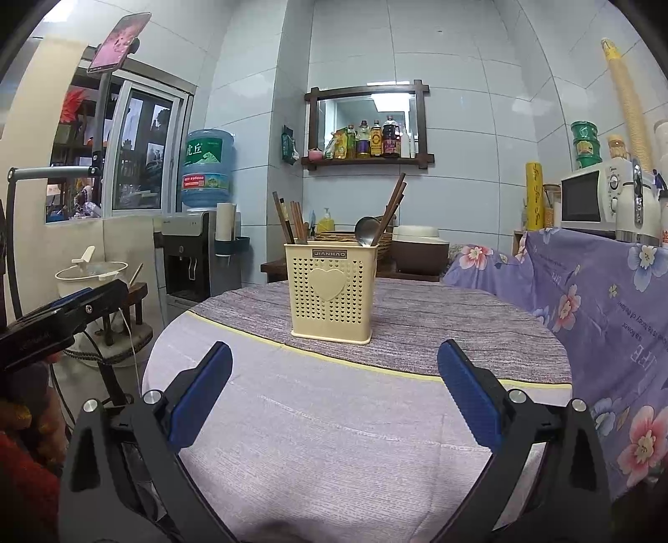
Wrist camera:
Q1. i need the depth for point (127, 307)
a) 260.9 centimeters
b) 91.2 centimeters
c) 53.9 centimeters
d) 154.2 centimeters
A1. c)

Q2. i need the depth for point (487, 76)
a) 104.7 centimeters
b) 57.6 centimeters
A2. a)

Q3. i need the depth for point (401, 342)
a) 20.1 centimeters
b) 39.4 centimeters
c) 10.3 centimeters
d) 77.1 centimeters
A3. b)

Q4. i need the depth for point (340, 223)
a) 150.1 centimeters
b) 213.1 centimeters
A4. a)

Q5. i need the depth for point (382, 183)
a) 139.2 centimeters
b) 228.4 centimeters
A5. a)

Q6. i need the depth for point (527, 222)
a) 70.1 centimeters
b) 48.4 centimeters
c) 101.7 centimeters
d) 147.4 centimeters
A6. c)

